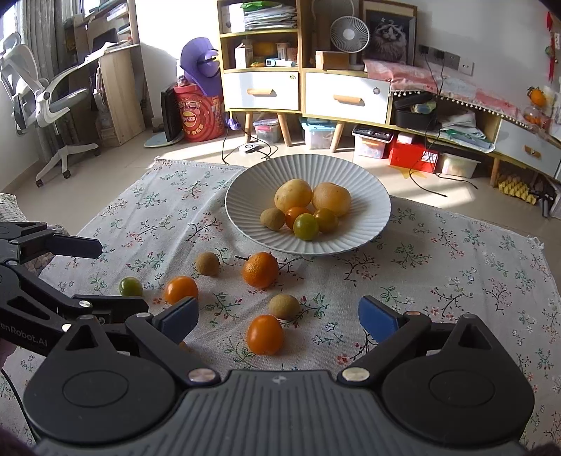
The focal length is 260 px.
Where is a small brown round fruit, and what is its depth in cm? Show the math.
Pixel: (271, 217)
Opposite edges: (262, 212), (284, 224)
Apparent size = √((284 - 262)² + (224 - 212)²) = 25 px
Physical size ≈ 2.9 cm
Distance from the camera = focal length · physical size / apparent size = 260 · 2.9 / 25 = 30.2 cm
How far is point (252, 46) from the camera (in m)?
0.98
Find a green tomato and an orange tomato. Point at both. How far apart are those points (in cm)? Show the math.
Green tomato: at (306, 228), depth ≈ 28.0 cm
Orange tomato: at (265, 336), depth ≈ 20.6 cm
Gap across the image ≈ 10.0 cm
Depth gap = 28.0 - 20.6 = 7.4 cm
Straight-line distance = √(gap across the image² + depth gap²) = √(10.0² + 7.4²) = 12.4 cm
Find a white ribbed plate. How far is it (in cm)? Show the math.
Pixel: (252, 190)
Opposite edges: (225, 201), (390, 207)
Apparent size = √((390 - 225)² + (207 - 201)²) = 165 px
Physical size ≈ 20.4 cm
Distance from the camera = focal length · physical size / apparent size = 260 · 20.4 / 165 = 32.1 cm
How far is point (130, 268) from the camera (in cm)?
28.6
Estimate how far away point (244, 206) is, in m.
0.33
